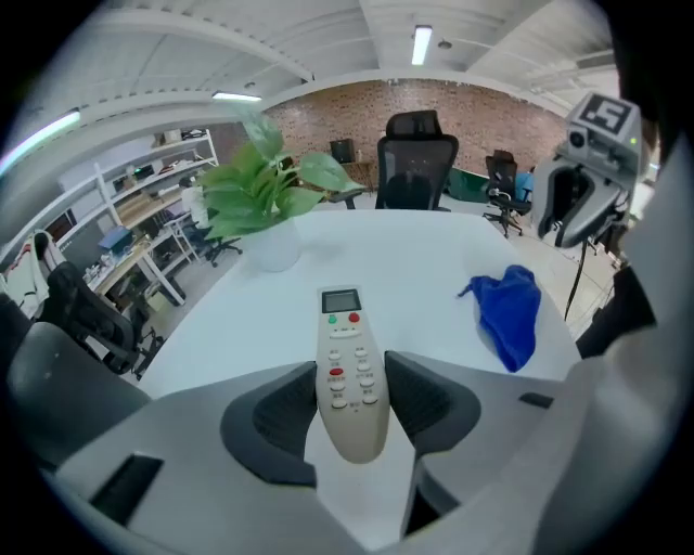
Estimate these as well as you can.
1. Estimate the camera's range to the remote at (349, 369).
About 94 mm.
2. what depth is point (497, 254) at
About 252 mm.
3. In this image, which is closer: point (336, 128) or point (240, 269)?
Point (240, 269).
